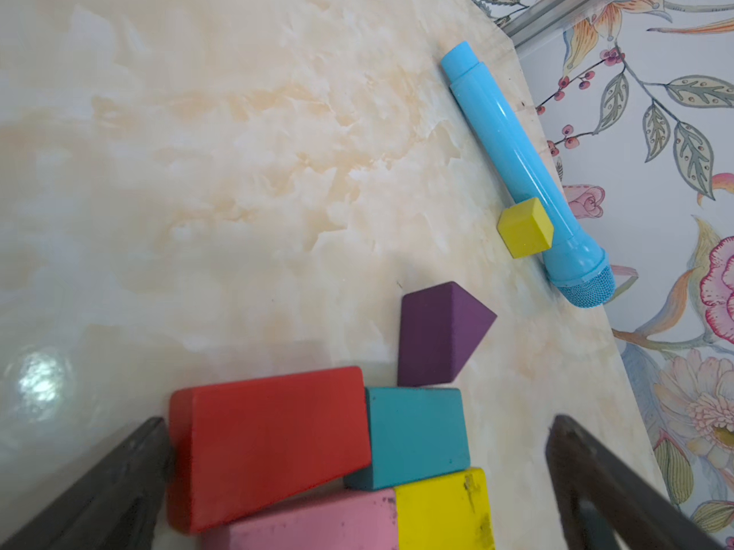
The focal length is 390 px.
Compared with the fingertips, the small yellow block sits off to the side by 123 millimetres to the right.
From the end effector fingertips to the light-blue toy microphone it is 266 millimetres.
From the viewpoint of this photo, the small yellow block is 289 millimetres away.
